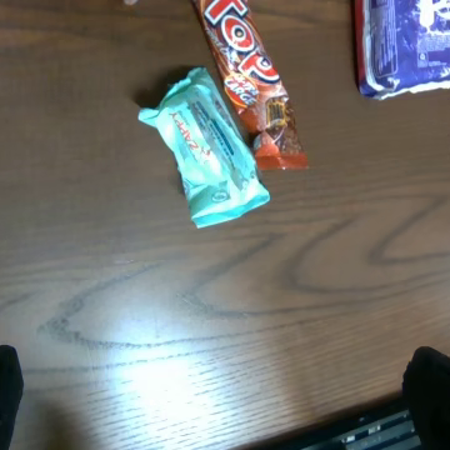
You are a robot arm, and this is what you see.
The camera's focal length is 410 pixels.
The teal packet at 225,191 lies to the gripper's right.
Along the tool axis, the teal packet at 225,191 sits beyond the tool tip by 22 cm.
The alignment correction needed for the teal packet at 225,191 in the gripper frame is 1 cm to the right and 4 cm down.
